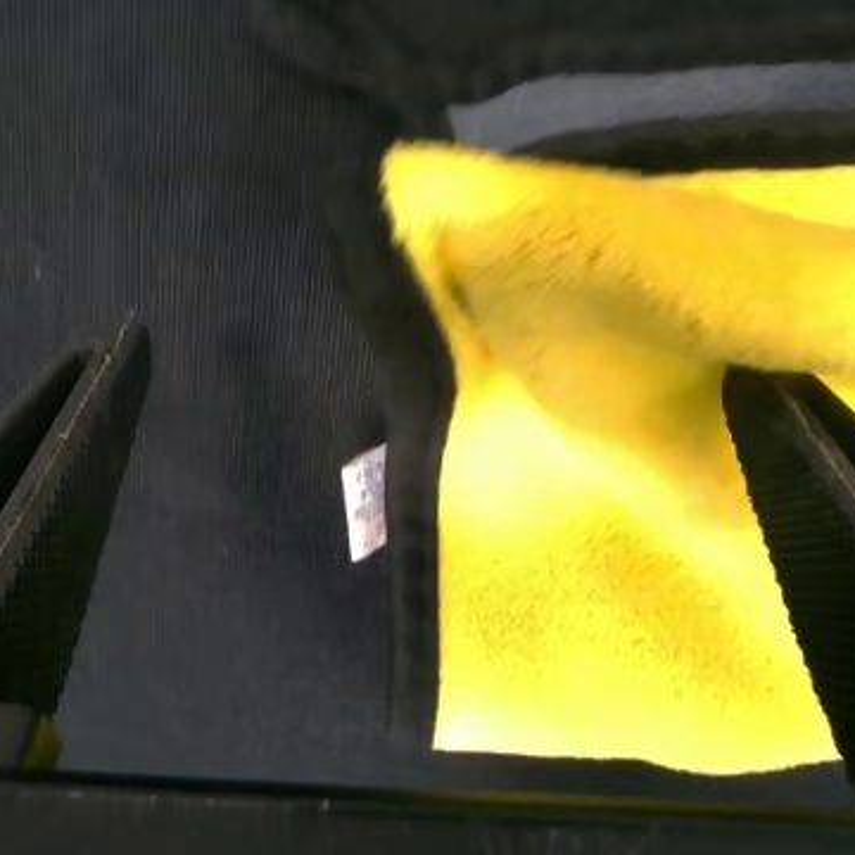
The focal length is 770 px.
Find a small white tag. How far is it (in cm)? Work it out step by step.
Pixel: (364, 504)
Opposite edges: (363, 453), (366, 557)
Size in pixels = √((366 - 363)² + (557 - 453)²) = 104 px
Physical size ≈ 2.4 cm
Distance from the camera = focal length × physical size / size in pixels = 770 × 2.4 / 104 = 17.8 cm
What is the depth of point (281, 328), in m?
0.160
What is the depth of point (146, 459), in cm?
16.9
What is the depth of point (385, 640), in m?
0.179
